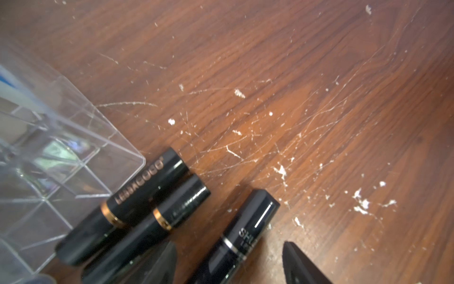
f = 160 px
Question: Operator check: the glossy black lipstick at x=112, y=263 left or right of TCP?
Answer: left

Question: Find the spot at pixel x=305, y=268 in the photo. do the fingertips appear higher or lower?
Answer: higher

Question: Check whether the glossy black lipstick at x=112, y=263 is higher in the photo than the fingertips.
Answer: no

